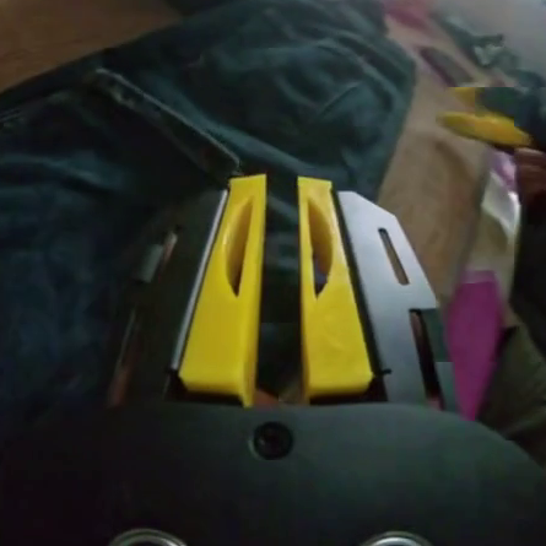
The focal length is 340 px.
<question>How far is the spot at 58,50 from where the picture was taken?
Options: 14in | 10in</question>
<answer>10in</answer>
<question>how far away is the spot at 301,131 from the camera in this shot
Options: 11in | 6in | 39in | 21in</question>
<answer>11in</answer>
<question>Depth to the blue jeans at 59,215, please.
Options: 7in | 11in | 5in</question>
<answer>7in</answer>
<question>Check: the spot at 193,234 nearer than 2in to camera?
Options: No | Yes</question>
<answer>No</answer>
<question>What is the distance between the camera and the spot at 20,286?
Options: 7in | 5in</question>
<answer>7in</answer>
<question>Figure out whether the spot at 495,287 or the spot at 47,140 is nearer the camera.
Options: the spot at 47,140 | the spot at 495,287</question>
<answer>the spot at 47,140</answer>
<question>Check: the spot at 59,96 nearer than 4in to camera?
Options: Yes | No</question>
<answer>No</answer>
